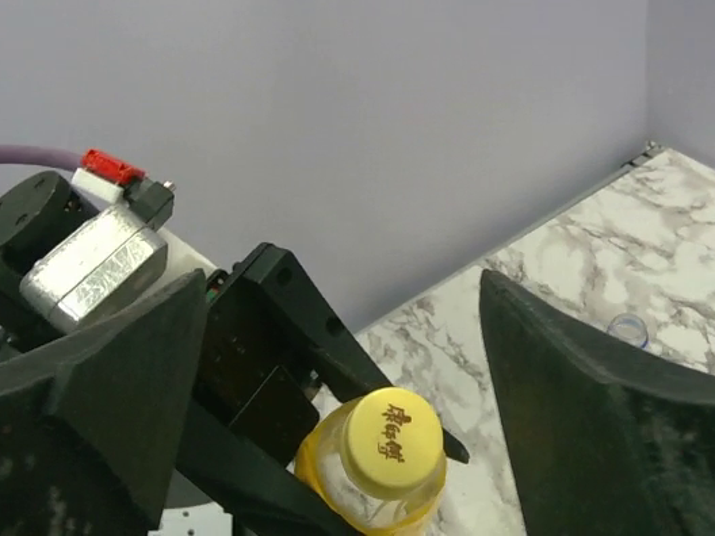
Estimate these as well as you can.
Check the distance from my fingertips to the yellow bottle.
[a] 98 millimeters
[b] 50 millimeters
b
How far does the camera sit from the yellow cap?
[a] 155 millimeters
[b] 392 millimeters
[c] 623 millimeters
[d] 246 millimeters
a
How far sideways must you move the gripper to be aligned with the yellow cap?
15 millimeters right.
